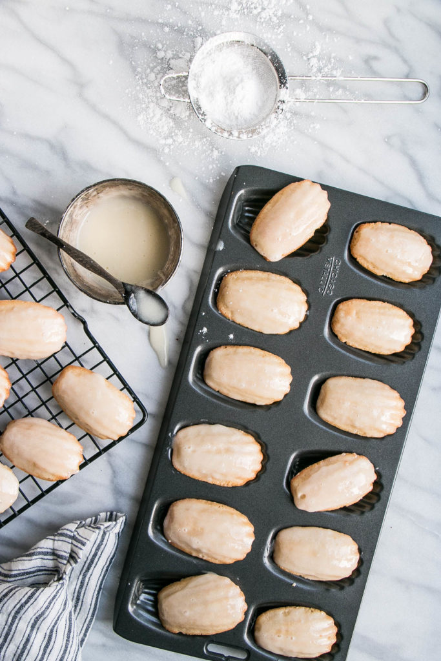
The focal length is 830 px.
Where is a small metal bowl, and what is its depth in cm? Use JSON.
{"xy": [80, 215], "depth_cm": 64.9}
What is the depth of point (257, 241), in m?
0.654
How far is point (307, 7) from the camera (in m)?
0.701
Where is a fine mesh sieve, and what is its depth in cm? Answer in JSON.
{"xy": [253, 86], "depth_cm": 67.2}
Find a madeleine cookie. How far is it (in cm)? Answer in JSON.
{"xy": [208, 530], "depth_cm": 64.2}
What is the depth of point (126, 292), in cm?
62.6
